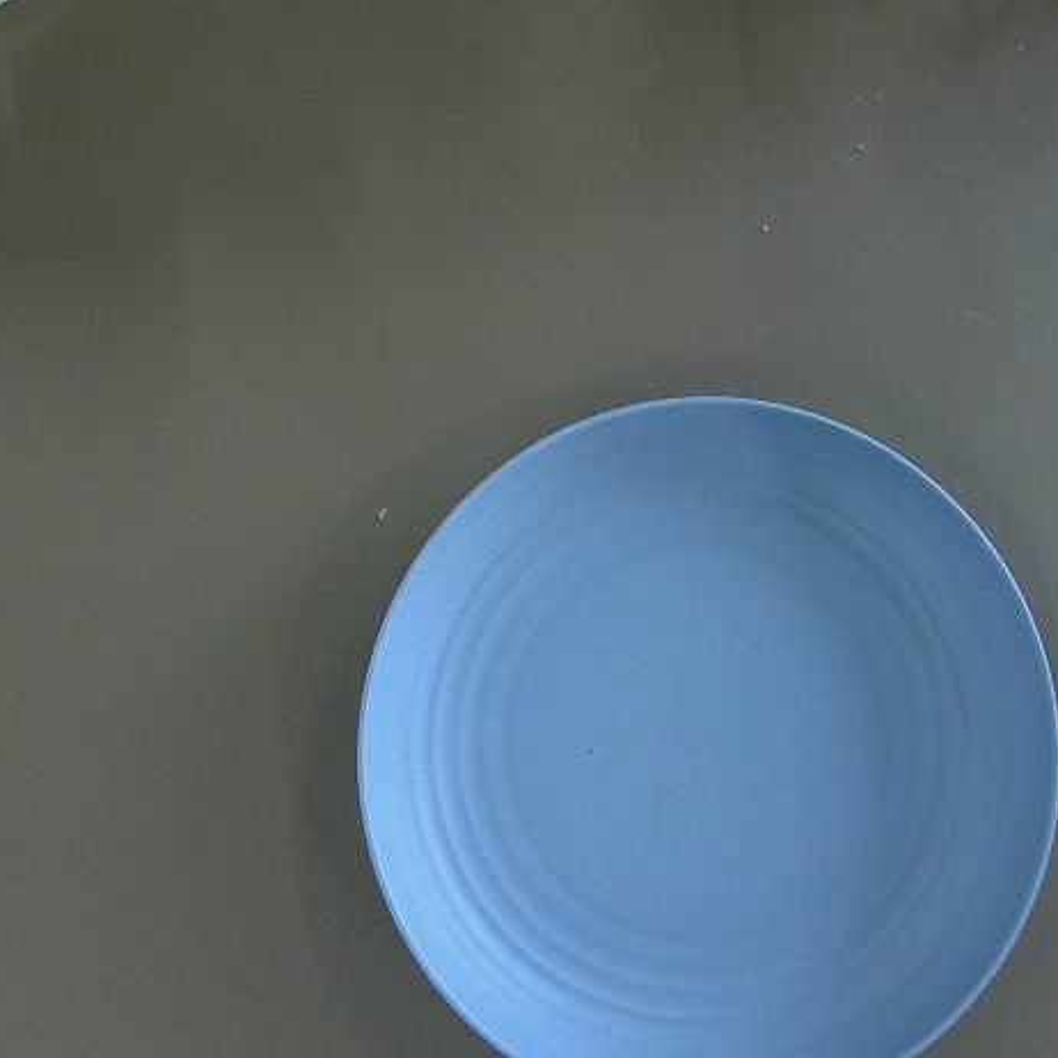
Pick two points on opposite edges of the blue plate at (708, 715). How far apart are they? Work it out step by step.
Real size ≈ 22.6 cm
Opposite edges: (362, 728), (1056, 728)
Size in pixels = 1056 - 362 = 694 px
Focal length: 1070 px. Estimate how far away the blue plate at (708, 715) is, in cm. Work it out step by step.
Distance from the camera = focal length × real size / size in pixels = 1070 × 22.6 / 694 = 34.8 cm
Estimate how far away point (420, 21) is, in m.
0.38
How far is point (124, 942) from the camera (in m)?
0.33
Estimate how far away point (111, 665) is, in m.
0.34
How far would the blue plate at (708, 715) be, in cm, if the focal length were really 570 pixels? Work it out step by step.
Distance from the camera = focal length × real size / size in pixels = 570 × 22.6 / 694 = 18.6 cm
